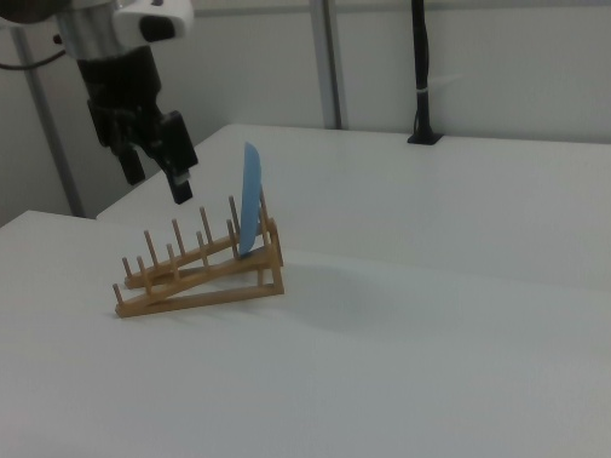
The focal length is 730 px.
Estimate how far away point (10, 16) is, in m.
0.616
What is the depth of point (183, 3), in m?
0.734
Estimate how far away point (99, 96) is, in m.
0.746
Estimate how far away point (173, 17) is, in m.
0.704
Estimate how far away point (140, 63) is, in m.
0.739
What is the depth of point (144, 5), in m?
0.708
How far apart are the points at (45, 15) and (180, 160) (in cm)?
19.2
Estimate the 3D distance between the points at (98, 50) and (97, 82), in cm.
3.8
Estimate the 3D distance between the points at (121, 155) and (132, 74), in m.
0.136
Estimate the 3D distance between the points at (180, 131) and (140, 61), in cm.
7.8
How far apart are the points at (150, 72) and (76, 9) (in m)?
0.094
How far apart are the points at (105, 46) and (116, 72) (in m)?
0.028
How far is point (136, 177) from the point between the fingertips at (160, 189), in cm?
4.4
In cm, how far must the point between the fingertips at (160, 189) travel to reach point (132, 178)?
4.5
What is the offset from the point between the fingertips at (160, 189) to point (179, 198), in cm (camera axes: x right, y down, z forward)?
3.0, 1.5, -3.9
